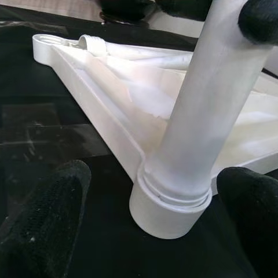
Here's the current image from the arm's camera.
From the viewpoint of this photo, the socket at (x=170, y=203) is 14 cm away.
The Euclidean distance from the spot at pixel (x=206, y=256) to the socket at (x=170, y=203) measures 5 cm.
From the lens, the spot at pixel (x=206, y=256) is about 15 cm away.
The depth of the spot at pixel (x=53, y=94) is 28 cm.
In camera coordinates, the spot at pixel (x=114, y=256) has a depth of 13 cm.
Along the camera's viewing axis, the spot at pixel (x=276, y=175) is 24 cm out.
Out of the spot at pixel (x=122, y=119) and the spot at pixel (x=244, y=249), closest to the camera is the spot at pixel (x=244, y=249).
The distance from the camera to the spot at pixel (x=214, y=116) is 11 cm.
